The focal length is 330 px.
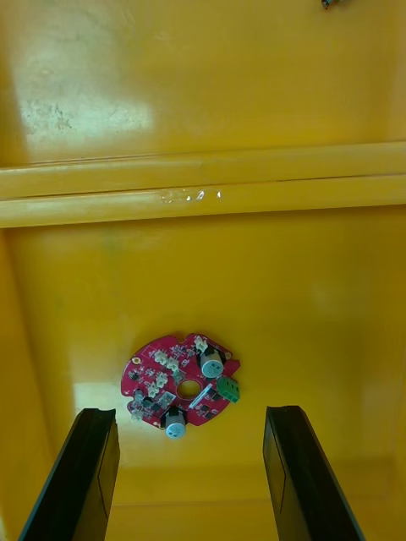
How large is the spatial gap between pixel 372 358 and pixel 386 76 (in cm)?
20.3

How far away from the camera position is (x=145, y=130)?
0.22m

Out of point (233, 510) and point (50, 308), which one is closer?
point (50, 308)

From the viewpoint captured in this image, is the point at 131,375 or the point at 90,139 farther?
the point at 131,375

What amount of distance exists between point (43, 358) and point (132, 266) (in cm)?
10.9

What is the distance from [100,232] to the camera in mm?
238

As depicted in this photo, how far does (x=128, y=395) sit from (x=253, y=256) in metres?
0.15

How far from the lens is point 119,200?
171 mm

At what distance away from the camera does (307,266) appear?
0.24m

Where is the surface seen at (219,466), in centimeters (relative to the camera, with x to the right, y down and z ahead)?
(2.2, 18.0, 29.1)

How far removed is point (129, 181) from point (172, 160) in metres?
0.02

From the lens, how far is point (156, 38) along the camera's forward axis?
0.21 meters

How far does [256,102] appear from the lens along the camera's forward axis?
8.52 inches

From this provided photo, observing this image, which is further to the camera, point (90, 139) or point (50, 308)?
point (50, 308)

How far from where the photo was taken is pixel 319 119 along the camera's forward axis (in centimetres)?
21.8

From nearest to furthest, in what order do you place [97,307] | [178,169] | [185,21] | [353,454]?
[178,169] < [185,21] < [97,307] < [353,454]

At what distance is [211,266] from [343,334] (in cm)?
11.7

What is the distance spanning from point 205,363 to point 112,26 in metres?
0.23

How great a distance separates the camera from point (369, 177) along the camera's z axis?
0.17m

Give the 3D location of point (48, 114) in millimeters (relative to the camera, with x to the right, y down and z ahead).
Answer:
(-98, -99, 220)

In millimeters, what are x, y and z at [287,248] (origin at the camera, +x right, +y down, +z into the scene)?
(66, -10, 240)

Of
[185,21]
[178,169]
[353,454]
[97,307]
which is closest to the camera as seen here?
[178,169]

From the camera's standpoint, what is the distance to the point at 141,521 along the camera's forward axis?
29.7cm
